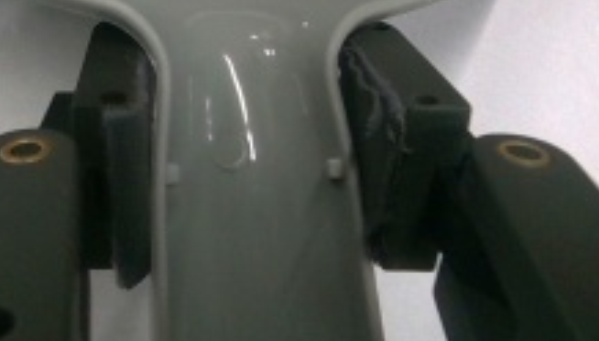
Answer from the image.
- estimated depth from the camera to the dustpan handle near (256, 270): 3.2in
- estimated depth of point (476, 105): 5.5in
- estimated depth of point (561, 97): 5.9in
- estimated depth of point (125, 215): 3.1in
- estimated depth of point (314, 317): 3.2in
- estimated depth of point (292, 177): 3.5in
